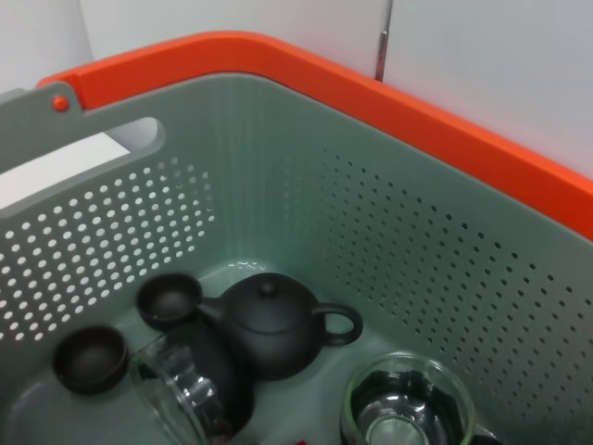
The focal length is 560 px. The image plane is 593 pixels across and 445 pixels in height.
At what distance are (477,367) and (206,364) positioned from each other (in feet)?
0.551

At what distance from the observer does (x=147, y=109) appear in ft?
1.117

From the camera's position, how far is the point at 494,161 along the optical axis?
27.8cm

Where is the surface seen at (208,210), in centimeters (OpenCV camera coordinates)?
(-7.0, -1.0, 41.8)

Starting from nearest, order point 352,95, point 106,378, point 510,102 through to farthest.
point 510,102
point 352,95
point 106,378

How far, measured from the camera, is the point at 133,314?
0.417 m

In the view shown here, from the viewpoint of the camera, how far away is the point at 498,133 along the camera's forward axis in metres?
0.285

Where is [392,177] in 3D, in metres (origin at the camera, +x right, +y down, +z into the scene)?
(0.052, -0.027, 0.327)

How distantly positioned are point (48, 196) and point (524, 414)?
1.024ft

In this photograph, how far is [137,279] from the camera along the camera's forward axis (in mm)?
407

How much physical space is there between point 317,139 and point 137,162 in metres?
0.115

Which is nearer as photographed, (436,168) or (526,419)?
(436,168)

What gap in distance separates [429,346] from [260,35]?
0.750ft

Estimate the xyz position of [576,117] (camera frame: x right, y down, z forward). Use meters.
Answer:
(0.123, -0.048, 0.254)

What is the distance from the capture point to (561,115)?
0.849 feet

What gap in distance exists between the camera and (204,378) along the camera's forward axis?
326mm

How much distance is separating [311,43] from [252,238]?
0.548 feet

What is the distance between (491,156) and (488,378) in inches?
5.94

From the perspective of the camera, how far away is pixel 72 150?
561 millimetres

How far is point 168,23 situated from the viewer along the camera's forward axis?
459 millimetres

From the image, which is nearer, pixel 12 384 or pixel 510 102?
pixel 510 102

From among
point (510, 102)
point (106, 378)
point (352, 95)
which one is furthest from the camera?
point (106, 378)

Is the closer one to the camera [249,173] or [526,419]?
[526,419]
